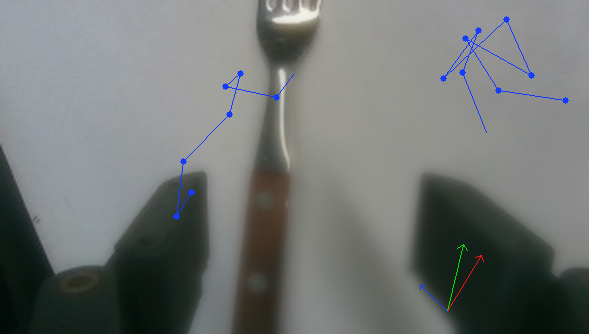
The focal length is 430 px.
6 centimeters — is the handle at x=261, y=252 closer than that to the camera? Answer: No.
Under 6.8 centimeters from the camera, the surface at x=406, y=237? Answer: No.
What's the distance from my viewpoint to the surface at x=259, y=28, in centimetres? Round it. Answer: ~16 centimeters.
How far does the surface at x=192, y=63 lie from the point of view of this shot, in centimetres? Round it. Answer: ~16 centimeters.
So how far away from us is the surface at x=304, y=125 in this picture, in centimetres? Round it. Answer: ~16 centimeters.
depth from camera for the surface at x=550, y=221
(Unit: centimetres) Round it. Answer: ~14 centimeters.
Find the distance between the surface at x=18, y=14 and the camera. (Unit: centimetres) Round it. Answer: ~18 centimeters.
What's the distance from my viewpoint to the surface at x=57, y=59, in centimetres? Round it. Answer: ~17 centimeters.
